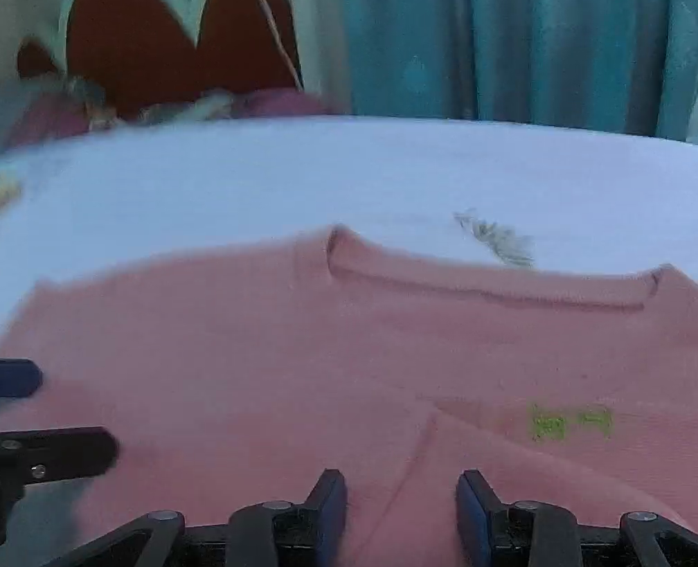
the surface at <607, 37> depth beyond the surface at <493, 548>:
33.8 inches.
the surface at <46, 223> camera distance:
16.0 inches.
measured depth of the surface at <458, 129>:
16.2 inches.
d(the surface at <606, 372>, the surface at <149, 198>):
14.0 inches.
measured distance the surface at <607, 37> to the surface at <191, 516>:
46.6 inches.
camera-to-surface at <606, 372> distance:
7.3 inches.
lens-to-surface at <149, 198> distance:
15.5 inches.
